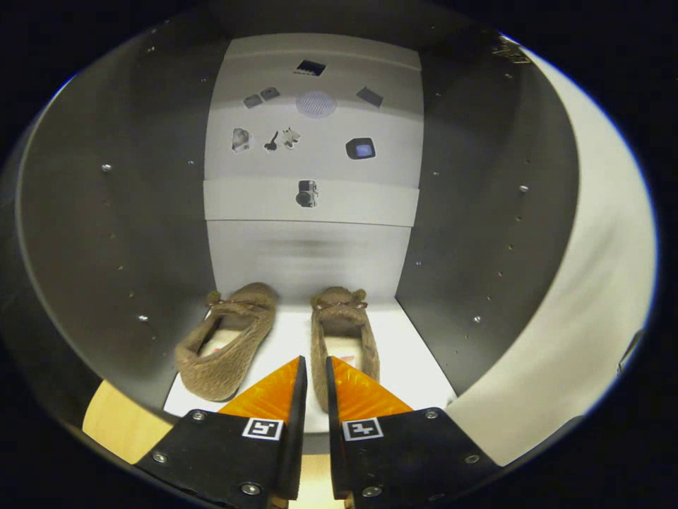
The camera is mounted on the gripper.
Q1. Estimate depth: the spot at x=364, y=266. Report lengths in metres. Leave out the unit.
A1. 0.41

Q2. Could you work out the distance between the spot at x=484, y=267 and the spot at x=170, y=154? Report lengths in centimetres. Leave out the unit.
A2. 39

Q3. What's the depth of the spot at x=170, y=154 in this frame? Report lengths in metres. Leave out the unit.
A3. 0.20

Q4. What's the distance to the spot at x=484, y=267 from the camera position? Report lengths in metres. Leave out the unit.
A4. 0.22

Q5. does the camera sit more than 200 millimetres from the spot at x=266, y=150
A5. yes

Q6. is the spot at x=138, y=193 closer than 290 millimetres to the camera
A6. yes

